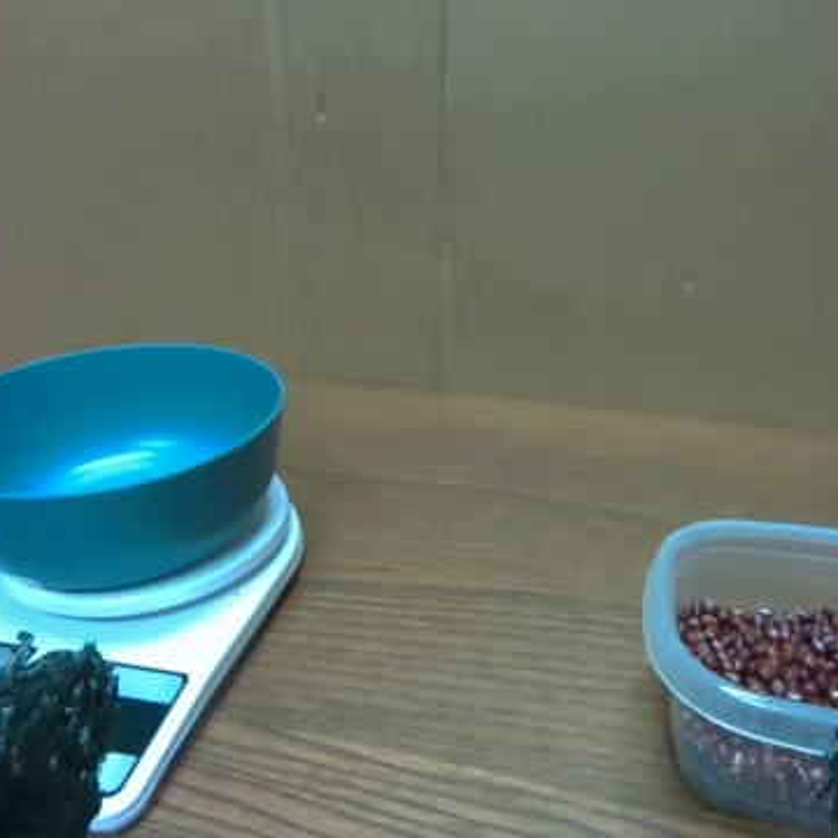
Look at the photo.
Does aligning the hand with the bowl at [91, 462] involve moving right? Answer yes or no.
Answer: no
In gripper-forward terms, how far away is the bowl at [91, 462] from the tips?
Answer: I'd say 30.2 cm.
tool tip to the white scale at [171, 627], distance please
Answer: Estimated at 29.1 cm.
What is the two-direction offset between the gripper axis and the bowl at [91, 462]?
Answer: It's 22.5 cm left and 12.9 cm down in the gripper's frame.
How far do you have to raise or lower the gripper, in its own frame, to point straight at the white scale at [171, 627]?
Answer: Go 15.8 cm down.
